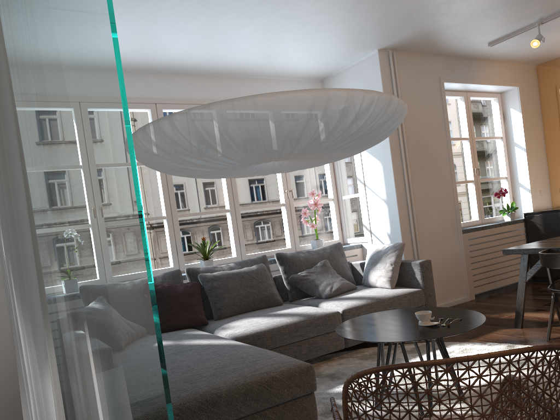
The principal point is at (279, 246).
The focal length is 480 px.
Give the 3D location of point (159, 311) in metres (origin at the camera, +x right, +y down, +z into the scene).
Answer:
(-0.94, 0.51, 3.77)

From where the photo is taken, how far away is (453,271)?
5.41m

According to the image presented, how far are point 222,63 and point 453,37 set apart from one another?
234cm

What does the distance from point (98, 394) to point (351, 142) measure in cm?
158

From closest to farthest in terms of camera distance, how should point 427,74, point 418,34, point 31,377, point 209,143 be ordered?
point 31,377 → point 209,143 → point 418,34 → point 427,74

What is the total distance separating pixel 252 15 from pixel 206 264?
2231mm

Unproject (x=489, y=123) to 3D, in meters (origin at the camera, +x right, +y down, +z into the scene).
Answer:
(21.48, -12.60, 49.53)

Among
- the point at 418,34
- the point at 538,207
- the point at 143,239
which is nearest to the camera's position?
the point at 143,239

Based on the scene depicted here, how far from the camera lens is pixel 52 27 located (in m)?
1.16

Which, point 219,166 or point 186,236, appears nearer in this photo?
point 219,166

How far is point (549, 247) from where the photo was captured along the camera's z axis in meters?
3.82

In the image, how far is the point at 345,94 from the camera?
1.95 m

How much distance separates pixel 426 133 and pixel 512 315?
210 centimetres

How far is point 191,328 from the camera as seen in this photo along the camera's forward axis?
12.7 feet

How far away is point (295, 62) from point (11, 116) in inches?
150

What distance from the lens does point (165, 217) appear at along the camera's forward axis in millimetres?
4702

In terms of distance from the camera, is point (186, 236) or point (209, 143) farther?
point (186, 236)

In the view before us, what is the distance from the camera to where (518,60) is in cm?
607

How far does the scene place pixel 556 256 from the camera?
3.47 m

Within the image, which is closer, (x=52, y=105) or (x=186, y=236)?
(x=52, y=105)

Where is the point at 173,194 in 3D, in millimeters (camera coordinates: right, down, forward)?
(-1047, -503, 4735)

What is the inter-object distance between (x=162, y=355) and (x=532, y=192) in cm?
653

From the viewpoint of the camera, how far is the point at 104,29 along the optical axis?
78 cm
